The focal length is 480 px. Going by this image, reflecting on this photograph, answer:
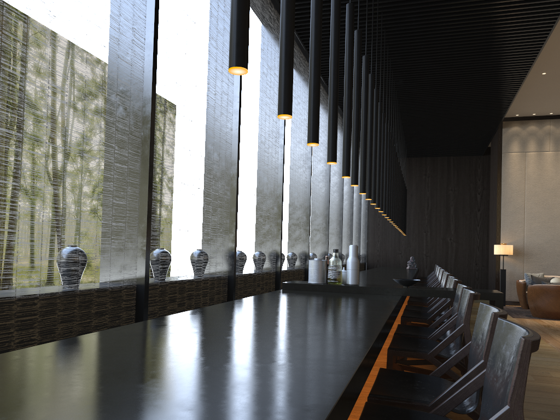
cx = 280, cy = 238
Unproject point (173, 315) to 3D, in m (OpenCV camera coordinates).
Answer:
(-0.52, 0.38, 2.36)

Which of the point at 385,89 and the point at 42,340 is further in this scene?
the point at 385,89

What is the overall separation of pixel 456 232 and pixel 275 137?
376 inches

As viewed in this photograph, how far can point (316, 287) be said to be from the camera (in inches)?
163

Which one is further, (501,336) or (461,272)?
(461,272)

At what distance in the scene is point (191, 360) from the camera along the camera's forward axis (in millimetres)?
1422

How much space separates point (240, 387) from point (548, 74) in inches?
357

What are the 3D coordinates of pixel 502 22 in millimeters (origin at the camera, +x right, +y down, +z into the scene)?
(2740, -2663, 5953)

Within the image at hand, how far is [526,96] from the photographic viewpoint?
9.40m

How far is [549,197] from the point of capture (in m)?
10.5

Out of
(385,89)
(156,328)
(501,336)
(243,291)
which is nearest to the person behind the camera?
(501,336)

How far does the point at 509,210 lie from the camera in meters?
10.8

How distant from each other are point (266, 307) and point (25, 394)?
1.86 m

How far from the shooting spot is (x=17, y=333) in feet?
7.26

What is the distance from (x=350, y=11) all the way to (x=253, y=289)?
290cm

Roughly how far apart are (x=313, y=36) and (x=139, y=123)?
1315 mm

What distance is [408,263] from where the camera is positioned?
12.0 m

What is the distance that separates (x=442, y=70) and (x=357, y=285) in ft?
16.3

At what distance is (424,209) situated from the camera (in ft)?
46.5

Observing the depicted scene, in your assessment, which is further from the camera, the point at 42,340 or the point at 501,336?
the point at 42,340

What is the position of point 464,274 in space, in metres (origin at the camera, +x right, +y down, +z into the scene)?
(5.26, 1.01, 13.79)

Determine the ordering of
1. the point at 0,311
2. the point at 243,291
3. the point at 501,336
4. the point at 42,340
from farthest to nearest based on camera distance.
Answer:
1. the point at 243,291
2. the point at 42,340
3. the point at 0,311
4. the point at 501,336

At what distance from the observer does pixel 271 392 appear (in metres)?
1.12
